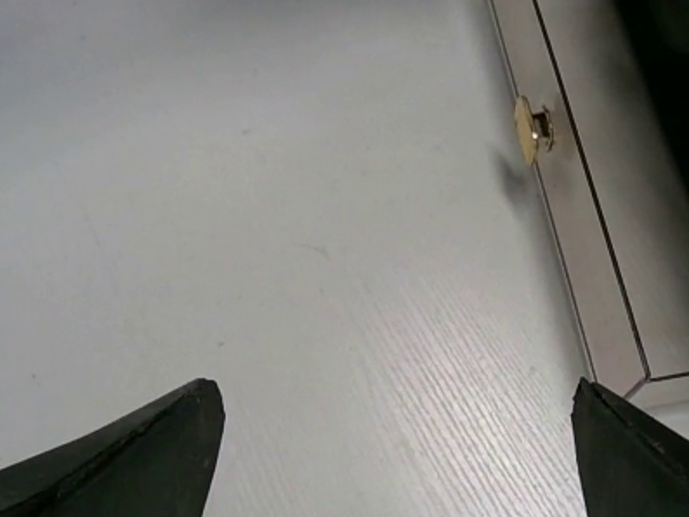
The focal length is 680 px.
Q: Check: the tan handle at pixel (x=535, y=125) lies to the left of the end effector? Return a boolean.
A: False
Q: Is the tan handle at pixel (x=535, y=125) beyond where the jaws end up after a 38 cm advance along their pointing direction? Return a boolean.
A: False
